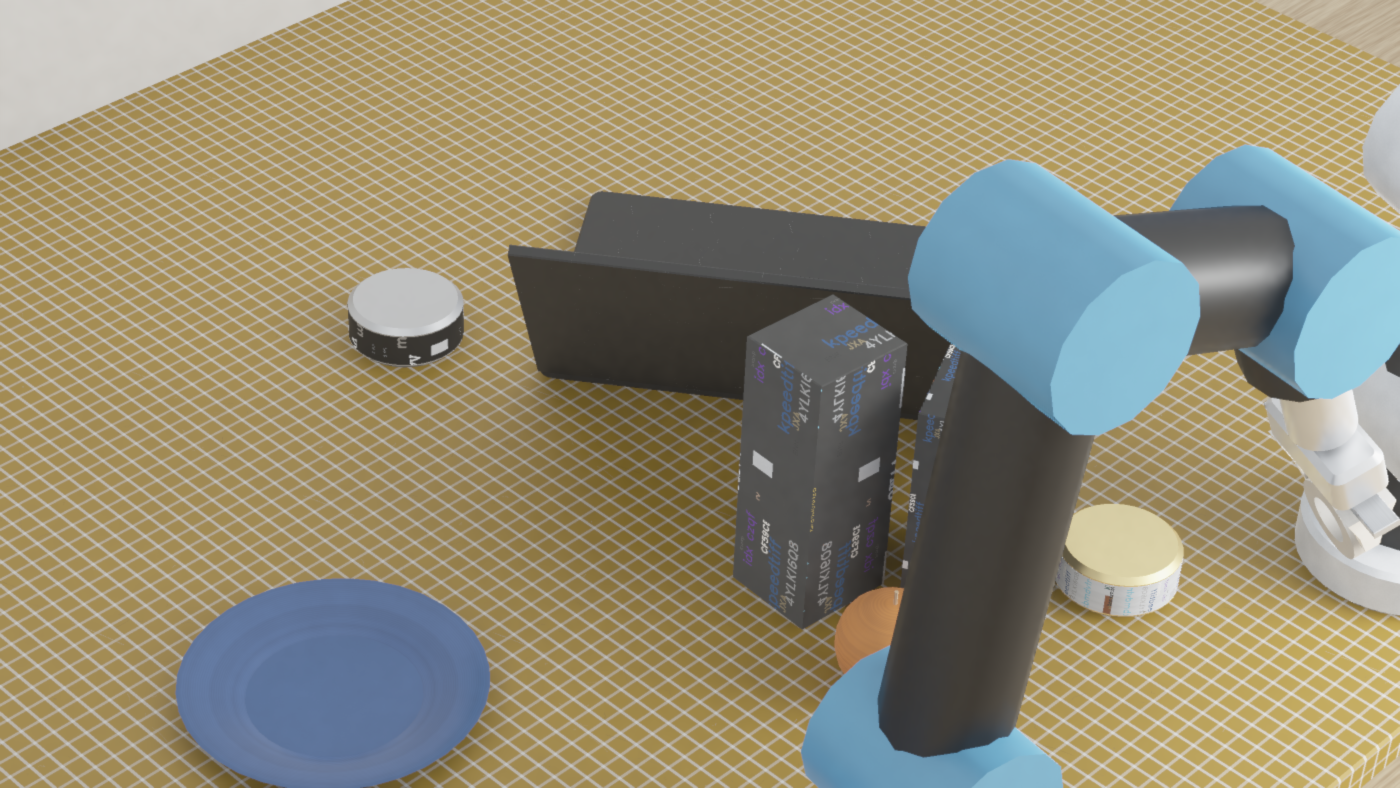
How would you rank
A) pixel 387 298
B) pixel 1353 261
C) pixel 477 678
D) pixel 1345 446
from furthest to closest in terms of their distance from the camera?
pixel 387 298 > pixel 477 678 > pixel 1345 446 > pixel 1353 261

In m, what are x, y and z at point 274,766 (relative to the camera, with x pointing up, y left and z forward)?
(-0.229, 0.261, 1.842)

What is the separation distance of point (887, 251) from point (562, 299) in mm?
366

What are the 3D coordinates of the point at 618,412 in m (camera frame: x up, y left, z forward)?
(-0.013, 0.059, 2.162)

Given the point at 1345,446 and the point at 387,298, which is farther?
the point at 387,298

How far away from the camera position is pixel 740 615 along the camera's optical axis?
1990mm

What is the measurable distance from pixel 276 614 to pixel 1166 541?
1.949ft

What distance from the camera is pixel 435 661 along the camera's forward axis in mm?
1929

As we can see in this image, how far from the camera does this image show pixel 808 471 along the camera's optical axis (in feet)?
6.25

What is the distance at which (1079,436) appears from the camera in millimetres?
1572

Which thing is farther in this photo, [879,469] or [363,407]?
[363,407]

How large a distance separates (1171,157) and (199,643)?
960 mm

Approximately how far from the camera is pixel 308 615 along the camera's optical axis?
6.424 ft

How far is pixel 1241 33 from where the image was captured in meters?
2.63

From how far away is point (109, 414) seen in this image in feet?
7.01

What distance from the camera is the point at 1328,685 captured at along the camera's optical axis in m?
1.96

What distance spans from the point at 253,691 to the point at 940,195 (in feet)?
2.54
